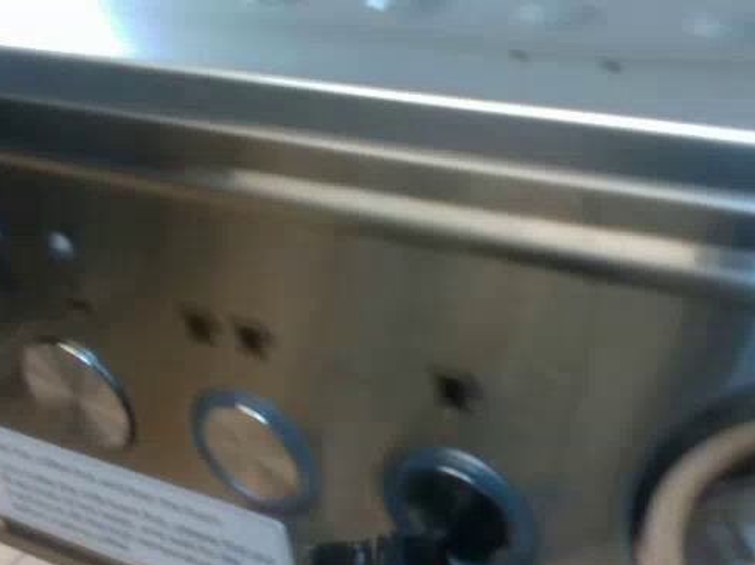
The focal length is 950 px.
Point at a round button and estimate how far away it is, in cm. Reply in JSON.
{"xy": [67, 381], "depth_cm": 13.9}
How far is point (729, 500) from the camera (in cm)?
9.6
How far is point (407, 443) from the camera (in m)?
0.112
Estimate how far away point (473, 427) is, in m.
0.106
